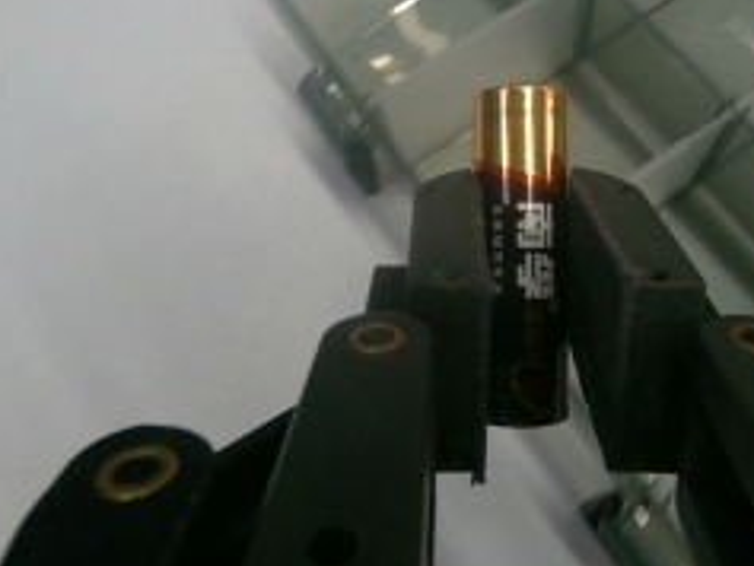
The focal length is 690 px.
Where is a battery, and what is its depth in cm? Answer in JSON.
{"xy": [520, 112], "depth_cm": 9.4}
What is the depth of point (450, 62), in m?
0.159
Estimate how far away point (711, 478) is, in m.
0.067
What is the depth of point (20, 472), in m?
0.173
